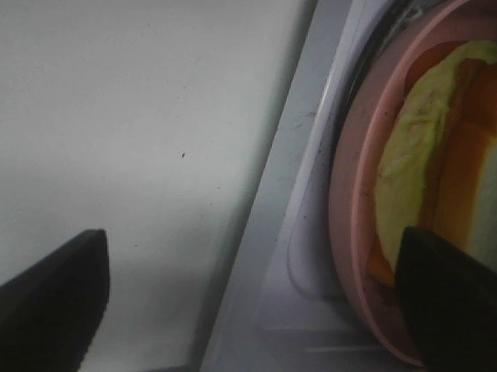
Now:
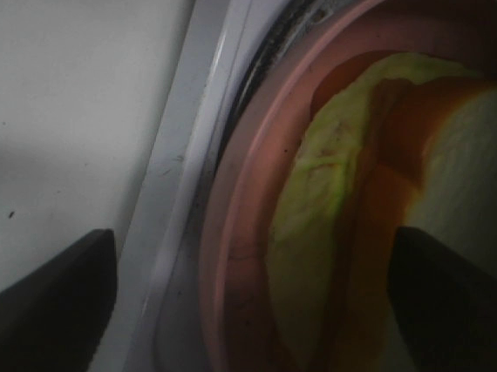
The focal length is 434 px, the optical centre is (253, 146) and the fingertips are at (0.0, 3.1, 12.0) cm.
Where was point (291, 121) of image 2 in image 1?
[390, 91]
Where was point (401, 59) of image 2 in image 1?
[477, 45]
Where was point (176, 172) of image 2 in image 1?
[309, 124]
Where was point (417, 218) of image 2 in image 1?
[493, 159]
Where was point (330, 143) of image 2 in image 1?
[425, 105]
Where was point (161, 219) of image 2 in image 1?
[296, 158]
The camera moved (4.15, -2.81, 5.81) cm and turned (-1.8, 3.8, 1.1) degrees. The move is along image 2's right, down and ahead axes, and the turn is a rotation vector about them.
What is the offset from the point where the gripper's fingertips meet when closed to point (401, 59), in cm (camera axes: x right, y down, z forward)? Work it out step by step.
Match in image 1: (477, 45)
Lens distortion: small
Without the rotation = (477, 45) rotated by (1.8, -3.8, -1.1) degrees = (441, 30)
Shift in x = 441 - 401 = 40 px
Pixels from centre = 441 - 253 = 188 px
Depth = (focal length * move right - pixels from centre * move ahead) / shift = (434 * 4.15 - 188 * 5.81) / 40 = (1801.1 - 1092.28) / 40 = 708.82 / 40 = 17.7 cm
Right of the camera = (x - centre x) * depth / focal length = (401 - 253) * 17.7 / 434 = 6.0 cm
Down from the camera = (y - centre y) * depth / focal length = (59 - 146) * 17.7 / 434 = -3.5 cm
Offset = (right, down, depth) - fingertips = (6.0, -3.5, 17.7) - (0.0, 3.1, 12.0) = (6.0, -6.6, 5.7) cm
Would closing now pinch that exact spot? no
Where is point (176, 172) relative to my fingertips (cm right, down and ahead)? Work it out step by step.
Match in image 1: (309, 124)
Lens distortion: small
Without the rotation = (309, 124) rotated by (1.8, -3.8, -1.1) degrees = (279, 110)
Shift in x = 279 - 176 = 103 px
Pixels from centre = 279 - 253 = 26 px
Depth = (focal length * move right - pixels from centre * move ahead) / shift = (434 * 4.15 - 26 * 5.81) / 103 = (1801.1 - 151.06) / 103 = 1650.04 / 103 = 16.0 cm
Right of the camera = (x - centre x) * depth / focal length = (176 - 253) * 16.0 / 434 = -2.8 cm
Down from the camera = (y - centre y) * depth / focal length = (172 - 146) * 16.0 / 434 = 1.0 cm
Offset = (right, down, depth) - fingertips = (-2.8, 1.0, 16.0) - (0.0, 3.1, 12.0) = (-2.8, -2.1, 4.0) cm
Would closing now pinch that exact spot? no
